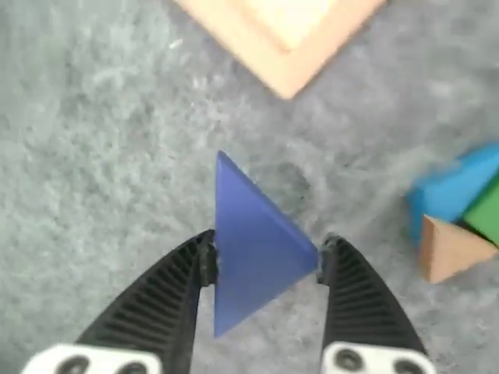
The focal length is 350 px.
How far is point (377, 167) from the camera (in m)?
0.13
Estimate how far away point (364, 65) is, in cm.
11.9
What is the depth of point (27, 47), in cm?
11.5
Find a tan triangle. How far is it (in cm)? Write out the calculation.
Position in the image: (448, 248)
Edge pixels: (444, 280), (462, 228)
Span in pixels = sqrt((462 - 444)**2 + (280 - 228)**2) = 55 px
Physical span ~ 2.2 cm
Depth = focal length * physical span / span in pixels = 350 * 2.2 / 55 = 14.0 cm
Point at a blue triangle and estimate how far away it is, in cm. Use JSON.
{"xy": [253, 242], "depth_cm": 12.5}
